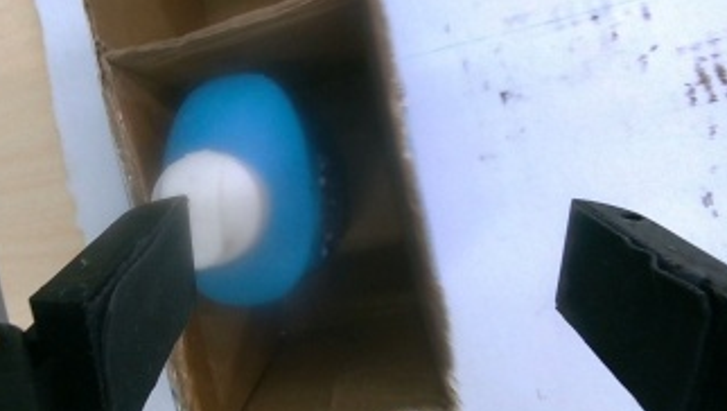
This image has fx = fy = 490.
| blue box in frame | no |
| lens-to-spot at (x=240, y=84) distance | 6.9 inches |
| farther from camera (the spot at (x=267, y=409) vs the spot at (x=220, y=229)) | the spot at (x=267, y=409) |
